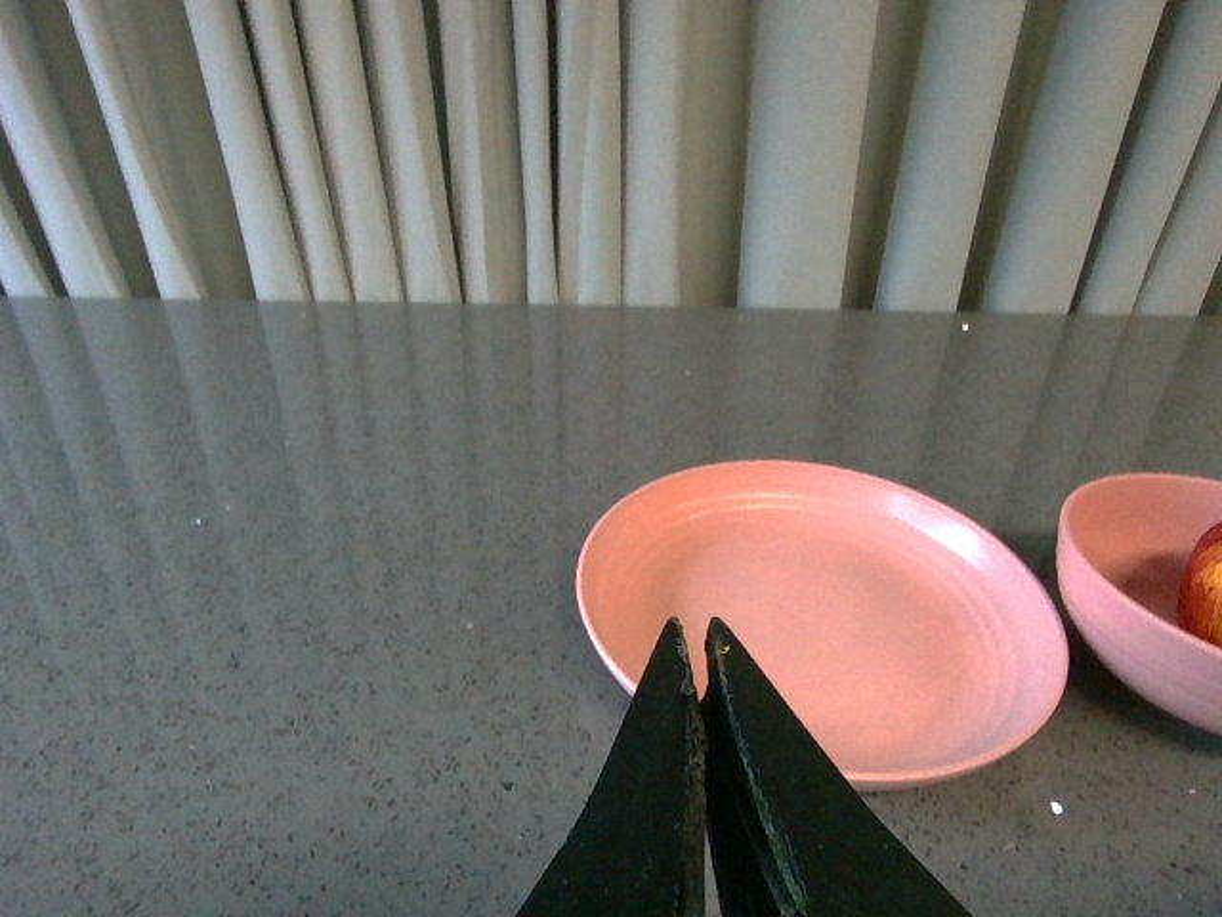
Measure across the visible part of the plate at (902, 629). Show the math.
True span ≈ 19.1 cm
Opposite edges: (601, 518), (1053, 710)
Span in the image = sqrt((1053 - 601)^2 + (710 - 518)^2) = 491 px
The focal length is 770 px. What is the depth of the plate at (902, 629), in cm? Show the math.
Distance = focal length * true span / span in the image = 770 * 19.1 / 491 = 30.0 cm
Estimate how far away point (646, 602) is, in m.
0.333
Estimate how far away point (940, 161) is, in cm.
62.5
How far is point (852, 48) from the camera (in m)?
0.579
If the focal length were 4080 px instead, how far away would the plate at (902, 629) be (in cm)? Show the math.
Distance = focal length * true span / span in the image = 4080 * 19.1 / 491 = 158.7 cm
